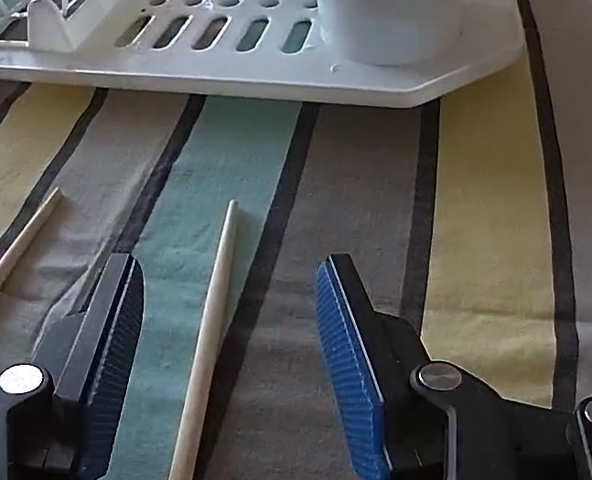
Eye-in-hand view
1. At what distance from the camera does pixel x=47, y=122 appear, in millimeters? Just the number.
249
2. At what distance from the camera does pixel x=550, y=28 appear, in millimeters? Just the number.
263
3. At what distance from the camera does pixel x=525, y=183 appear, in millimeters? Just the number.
205
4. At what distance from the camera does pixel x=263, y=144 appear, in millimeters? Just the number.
228
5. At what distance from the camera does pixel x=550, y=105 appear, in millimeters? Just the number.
229
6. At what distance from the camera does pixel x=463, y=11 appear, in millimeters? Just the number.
252
